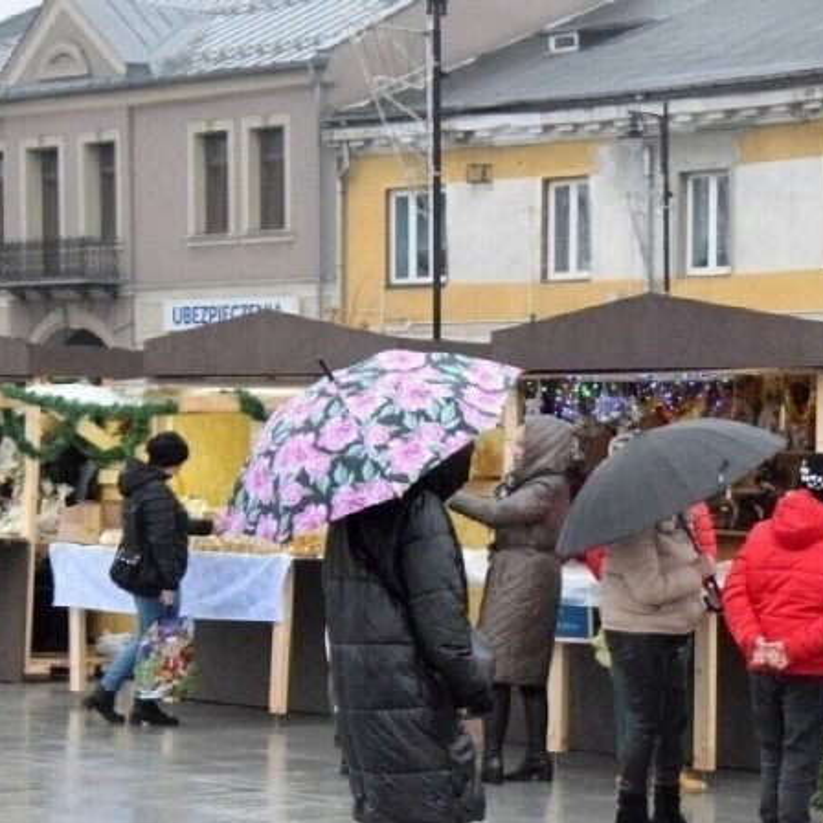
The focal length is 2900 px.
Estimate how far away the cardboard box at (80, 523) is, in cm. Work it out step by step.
Edges: (57, 527), (103, 527)
True size ≈ 30.4 cm
Size in the image = 103 − 57 = 46 px
Distance = focal length × true size ÷ size in the image = 2900 × 30.4 ÷ 46 = 1916.5 cm
